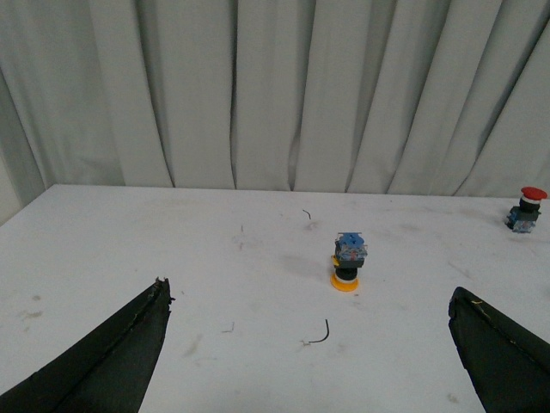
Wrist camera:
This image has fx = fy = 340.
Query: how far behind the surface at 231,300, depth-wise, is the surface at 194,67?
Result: approx. 103 millimetres
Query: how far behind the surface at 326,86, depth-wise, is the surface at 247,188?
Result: approx. 136 millimetres
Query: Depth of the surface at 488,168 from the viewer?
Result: approx. 666 millimetres
